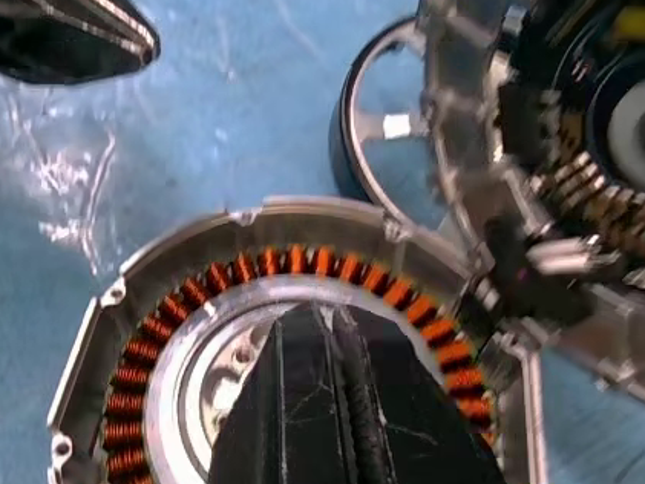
1. the surface at (x=2, y=100) further from lens than the surface at (x=552, y=313)
Yep
2. Estimate the distance between the camera and the surface at (x=486, y=178). In centimeters, please.
12.3
3. Measure the straight-line distance from the surface at (x=492, y=127) to the surface at (x=494, y=8). In centimeters, please.
2.2
